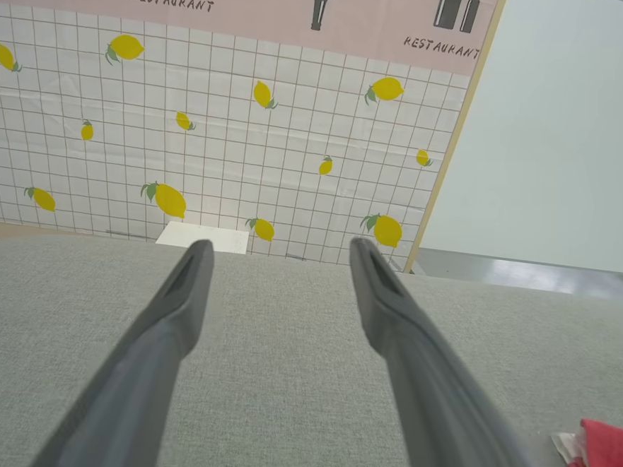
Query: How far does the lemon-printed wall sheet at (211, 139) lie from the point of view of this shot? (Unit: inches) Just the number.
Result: 31.7
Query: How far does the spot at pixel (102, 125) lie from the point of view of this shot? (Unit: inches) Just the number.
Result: 29.9
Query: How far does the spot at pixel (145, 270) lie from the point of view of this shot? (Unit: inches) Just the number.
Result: 13.6
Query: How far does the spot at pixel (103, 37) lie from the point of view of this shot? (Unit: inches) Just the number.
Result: 26.6
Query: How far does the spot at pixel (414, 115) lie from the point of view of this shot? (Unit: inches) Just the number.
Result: 32.9
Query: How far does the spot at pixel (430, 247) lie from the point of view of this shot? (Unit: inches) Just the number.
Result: 48.0
